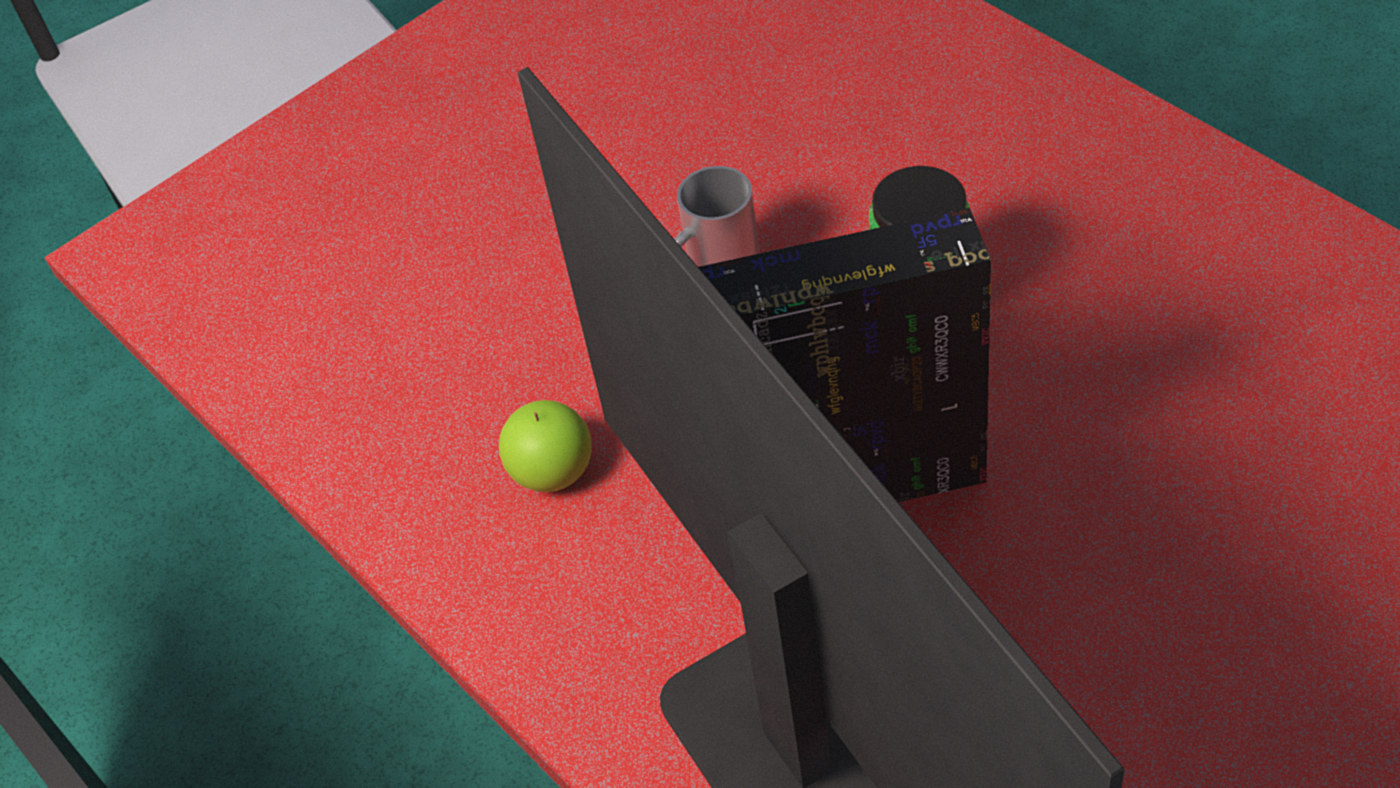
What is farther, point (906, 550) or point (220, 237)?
point (220, 237)

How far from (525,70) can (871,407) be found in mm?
388

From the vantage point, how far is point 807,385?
1343 mm

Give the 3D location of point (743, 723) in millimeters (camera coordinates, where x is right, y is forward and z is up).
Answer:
(33, 1362, -248)

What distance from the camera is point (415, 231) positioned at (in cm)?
174.1

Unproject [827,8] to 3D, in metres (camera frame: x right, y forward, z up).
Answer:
(0.132, 1.876, 0.400)

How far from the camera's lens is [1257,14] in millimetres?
2984

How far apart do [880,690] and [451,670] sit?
1.504ft

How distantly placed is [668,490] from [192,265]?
2.062ft

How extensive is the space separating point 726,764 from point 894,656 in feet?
1.107

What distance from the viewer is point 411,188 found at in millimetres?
1778

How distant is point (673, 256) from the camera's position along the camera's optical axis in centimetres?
105.4

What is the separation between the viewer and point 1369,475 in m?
1.448

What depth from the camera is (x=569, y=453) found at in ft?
4.870

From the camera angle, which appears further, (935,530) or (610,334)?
(935,530)

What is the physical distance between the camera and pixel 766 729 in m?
1.339

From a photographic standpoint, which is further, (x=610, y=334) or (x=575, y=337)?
(x=575, y=337)
